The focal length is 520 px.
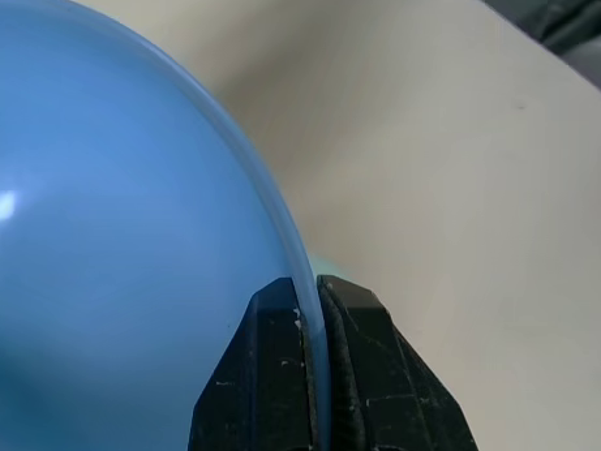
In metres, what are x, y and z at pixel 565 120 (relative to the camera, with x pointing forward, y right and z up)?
(0.243, 0.118, 0.047)

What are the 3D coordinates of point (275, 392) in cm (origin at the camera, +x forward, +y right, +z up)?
(6.4, -0.3, -2.1)

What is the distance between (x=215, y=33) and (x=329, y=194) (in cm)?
12.8

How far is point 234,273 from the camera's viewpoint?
107 mm

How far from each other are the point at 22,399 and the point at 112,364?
0.028 m

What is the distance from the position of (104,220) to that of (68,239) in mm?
12

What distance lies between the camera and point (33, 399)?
12.3 centimetres

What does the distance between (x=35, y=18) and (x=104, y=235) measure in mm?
49

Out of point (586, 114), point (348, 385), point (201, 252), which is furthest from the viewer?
point (586, 114)

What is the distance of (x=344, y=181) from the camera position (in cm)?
24.0

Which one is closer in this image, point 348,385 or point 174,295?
point 348,385

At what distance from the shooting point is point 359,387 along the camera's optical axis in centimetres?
6.6

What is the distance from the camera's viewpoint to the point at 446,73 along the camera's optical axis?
0.263 m

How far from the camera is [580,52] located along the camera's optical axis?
38.7 cm

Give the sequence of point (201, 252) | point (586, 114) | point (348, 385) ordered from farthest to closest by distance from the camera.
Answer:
point (586, 114)
point (201, 252)
point (348, 385)

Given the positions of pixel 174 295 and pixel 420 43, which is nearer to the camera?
pixel 174 295

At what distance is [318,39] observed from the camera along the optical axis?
28.4 cm

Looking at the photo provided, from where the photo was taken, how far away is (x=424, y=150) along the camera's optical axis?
0.800 ft

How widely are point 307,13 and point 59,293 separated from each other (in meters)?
0.228

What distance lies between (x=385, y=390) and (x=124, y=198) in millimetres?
76

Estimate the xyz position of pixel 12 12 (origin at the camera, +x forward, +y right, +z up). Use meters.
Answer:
(0.087, -0.050, 0.037)

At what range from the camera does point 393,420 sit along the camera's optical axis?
6.2cm

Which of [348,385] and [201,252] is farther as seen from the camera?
[201,252]
